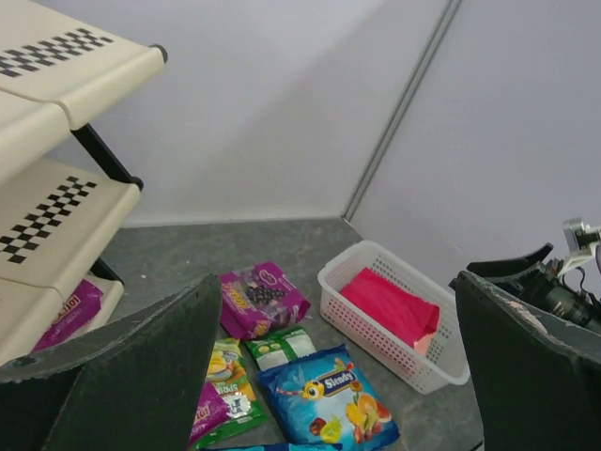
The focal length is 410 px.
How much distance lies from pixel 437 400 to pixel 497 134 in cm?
60.9

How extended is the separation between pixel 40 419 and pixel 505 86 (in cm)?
102.9

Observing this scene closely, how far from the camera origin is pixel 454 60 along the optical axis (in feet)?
3.261

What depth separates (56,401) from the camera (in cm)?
6.7

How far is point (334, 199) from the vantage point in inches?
49.19

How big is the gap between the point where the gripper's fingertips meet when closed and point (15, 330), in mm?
373

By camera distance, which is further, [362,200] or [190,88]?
[362,200]

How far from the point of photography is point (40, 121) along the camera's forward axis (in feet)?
1.018

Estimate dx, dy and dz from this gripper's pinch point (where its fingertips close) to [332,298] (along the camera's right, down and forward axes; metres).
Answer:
(0.054, 0.128, 0.672)

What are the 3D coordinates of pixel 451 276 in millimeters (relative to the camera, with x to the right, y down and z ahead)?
(394, 134, 1025)

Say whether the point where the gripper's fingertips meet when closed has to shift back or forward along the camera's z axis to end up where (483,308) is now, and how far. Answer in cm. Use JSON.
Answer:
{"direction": "back", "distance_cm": 3.6}

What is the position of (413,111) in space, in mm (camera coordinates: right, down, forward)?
(316, -318, 1104)

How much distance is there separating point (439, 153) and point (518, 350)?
1.029 m

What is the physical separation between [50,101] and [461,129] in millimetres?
896

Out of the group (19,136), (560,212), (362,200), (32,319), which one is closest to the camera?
(19,136)

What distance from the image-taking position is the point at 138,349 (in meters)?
0.091

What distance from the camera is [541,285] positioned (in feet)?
1.481

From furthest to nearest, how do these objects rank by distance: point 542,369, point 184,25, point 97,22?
point 184,25 → point 97,22 → point 542,369

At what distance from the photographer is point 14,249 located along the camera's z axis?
18.53 inches

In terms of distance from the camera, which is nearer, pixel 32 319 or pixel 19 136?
pixel 19 136

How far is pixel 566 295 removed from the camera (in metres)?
0.470

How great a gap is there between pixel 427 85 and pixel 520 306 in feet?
3.543

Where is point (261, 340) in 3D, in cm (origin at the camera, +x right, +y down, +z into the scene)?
(-6.9, 20.8, 74.4)

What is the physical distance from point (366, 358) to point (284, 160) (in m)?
0.526

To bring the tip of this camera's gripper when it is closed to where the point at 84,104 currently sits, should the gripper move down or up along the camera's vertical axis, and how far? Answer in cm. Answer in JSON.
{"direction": "up", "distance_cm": 12.0}

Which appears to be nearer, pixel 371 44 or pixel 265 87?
pixel 265 87

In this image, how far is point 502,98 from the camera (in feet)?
2.932
